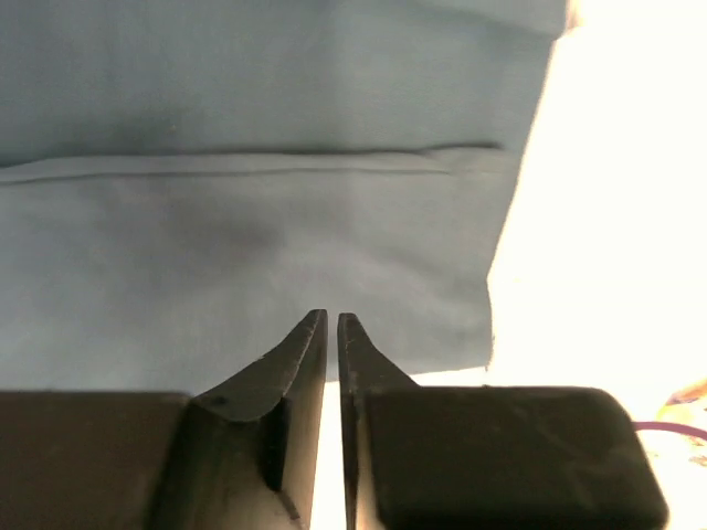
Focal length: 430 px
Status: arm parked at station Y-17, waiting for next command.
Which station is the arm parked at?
Station Y-17

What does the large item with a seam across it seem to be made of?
It seems to be made of woven fabric.

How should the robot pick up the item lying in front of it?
Pinch a fold or edge gently.

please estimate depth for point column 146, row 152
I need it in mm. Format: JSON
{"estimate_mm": 150}

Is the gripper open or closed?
The gripper looks almost closed, with only a narrow gap between its fingertips.

